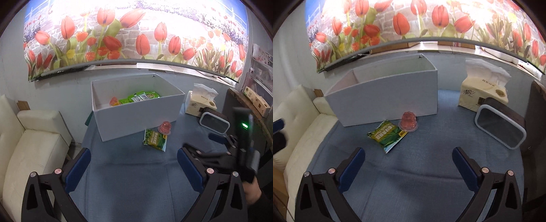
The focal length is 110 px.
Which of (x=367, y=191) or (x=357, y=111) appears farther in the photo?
(x=357, y=111)

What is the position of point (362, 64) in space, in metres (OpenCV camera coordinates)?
(-0.247, -0.292, 0.483)

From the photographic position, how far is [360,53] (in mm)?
445

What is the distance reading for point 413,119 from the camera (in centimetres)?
24.0

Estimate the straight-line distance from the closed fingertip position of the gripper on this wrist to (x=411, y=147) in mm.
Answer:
90

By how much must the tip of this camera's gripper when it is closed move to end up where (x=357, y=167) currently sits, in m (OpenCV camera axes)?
(-0.050, 0.011, -0.044)

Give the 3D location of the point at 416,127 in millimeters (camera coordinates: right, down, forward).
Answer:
(21, 22, 249)

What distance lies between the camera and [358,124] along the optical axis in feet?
0.93

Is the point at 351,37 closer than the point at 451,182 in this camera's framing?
No

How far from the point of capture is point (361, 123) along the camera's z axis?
284 mm

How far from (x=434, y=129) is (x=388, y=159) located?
0.404 feet

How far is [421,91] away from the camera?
0.733 feet

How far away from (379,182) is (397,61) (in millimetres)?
379

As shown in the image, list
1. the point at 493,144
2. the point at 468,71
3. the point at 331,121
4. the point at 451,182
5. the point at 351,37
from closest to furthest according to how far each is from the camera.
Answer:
the point at 451,182, the point at 493,144, the point at 468,71, the point at 351,37, the point at 331,121

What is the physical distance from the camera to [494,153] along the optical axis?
161mm

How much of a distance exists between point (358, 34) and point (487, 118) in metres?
0.56

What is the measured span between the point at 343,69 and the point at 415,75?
602 millimetres

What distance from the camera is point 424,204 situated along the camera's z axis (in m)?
0.13

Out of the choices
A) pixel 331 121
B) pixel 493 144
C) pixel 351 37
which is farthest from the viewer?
pixel 331 121

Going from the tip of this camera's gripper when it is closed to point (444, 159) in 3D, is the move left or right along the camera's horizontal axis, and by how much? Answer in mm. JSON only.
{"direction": "right", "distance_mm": 70}

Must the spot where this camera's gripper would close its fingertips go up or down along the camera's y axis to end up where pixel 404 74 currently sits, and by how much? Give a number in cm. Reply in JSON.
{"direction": "up", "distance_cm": 12.2}

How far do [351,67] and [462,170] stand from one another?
68.2 centimetres

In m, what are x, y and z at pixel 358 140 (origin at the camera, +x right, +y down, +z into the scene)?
(-0.126, 0.060, 0.246)

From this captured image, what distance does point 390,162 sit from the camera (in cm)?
19.6

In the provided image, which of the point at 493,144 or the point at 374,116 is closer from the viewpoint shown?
the point at 493,144

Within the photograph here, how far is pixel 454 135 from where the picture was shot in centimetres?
21.9

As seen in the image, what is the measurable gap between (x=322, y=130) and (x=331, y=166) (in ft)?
2.39
